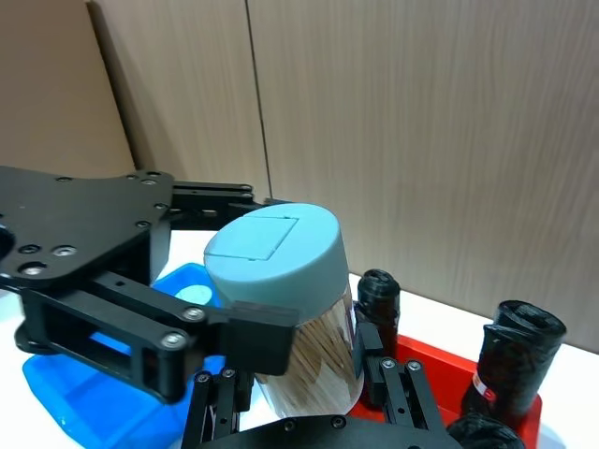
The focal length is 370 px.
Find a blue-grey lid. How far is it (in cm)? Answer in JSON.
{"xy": [277, 256], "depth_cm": 11.0}
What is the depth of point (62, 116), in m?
0.719
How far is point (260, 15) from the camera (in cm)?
52.1
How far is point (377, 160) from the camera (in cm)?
50.9
